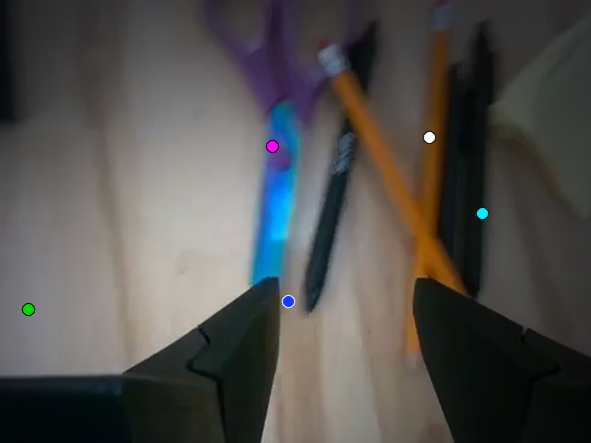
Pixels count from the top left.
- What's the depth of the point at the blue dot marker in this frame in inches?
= 7.7
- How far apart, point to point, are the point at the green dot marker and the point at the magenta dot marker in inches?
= 5.3
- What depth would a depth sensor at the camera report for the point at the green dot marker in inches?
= 7.2
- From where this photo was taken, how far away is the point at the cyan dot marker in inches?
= 7.4
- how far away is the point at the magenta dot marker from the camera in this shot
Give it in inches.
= 7.7
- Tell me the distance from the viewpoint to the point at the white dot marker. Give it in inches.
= 7.7
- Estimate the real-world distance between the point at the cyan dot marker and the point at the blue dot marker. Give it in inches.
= 4.1
